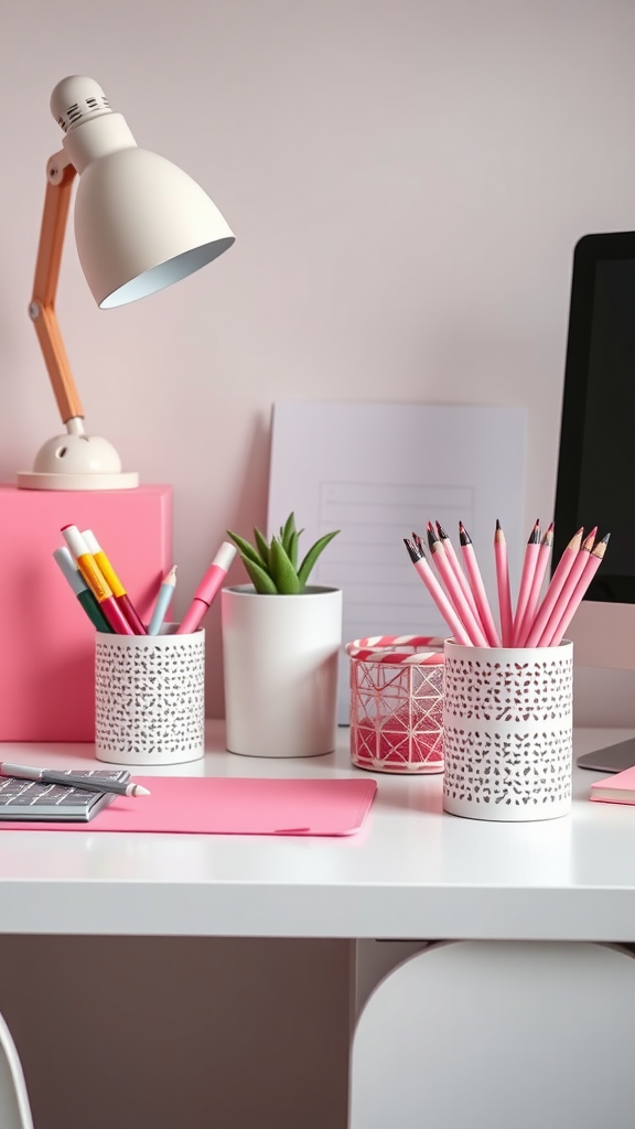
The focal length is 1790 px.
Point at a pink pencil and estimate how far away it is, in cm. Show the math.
Pixel: (503, 585)
Edges: (497, 520), (508, 646)
Size in pixels = √((508 - 497)² + (646 - 520)²) = 126 px
Real size ≈ 7.8 cm
Depth = focal length × real size / size in pixels = 1790 × 7.8 / 126 = 110.8 cm
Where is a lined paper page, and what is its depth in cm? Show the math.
Pixel: (395, 501)
Edges: (270, 534), (524, 458)
Size in pixels = √((524 - 270)² + (534 - 458)²) = 265 px
Real size ≈ 20.2 cm
Depth = focal length × real size / size in pixels = 1790 × 20.2 / 265 = 136.4 cm
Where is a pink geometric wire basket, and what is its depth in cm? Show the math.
Pixel: (397, 703)
Edges: (395, 636), (399, 771)
Size in pixels = √((399 - 395)² + (771 - 636)²) = 135 px
Real size ≈ 9.0 cm
Depth = focal length × real size / size in pixels = 1790 × 9.0 / 135 = 119.3 cm
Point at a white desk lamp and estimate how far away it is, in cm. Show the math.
Pixel: (111, 257)
Edges: (75, 487), (122, 119)
Size in pixels = √((122 - 75)² + (487 - 119)²) = 371 px
Real size ≈ 24.1 cm
Depth = focal length × real size / size in pixels = 1790 × 24.1 / 371 = 116.3 cm
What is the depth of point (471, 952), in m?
0.98
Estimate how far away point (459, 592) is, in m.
1.09
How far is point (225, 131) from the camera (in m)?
1.35
